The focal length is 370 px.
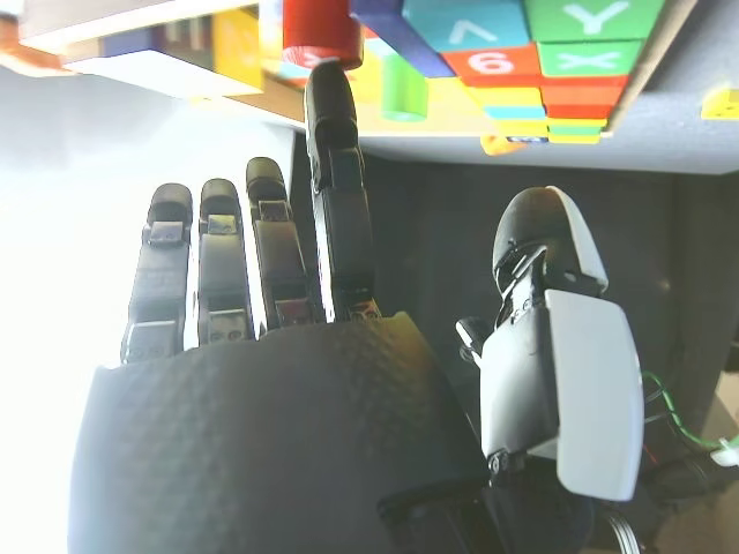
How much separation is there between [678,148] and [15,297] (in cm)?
74.7

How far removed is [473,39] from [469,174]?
0.667 m

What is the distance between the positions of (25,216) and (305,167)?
329 mm

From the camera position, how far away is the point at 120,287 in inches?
16.53

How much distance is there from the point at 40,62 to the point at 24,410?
0.370 m

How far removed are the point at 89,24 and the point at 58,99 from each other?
317mm

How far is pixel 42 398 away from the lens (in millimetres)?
394

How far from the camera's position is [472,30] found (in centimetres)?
10.3

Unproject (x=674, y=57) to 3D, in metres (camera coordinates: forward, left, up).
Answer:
(0.187, -0.162, 0.124)

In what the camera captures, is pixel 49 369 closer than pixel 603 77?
No

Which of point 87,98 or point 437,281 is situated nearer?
point 87,98

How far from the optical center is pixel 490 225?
29.51 inches

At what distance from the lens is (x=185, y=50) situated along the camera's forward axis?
0.481 ft

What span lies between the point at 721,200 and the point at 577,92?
0.883 m

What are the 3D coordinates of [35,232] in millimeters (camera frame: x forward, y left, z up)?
(365, 352, 57)

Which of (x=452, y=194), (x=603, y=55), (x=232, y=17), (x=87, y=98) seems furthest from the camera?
(x=452, y=194)

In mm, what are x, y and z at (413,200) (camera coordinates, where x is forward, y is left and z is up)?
(778, -85, 185)

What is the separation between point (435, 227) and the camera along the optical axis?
2.539 feet

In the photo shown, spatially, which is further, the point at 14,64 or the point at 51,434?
the point at 51,434

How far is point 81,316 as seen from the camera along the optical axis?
0.403 meters

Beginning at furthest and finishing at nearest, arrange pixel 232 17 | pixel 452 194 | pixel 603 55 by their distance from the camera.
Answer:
pixel 452 194 > pixel 232 17 > pixel 603 55

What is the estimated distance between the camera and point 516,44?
0.109 metres

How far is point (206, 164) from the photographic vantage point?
1.467 ft
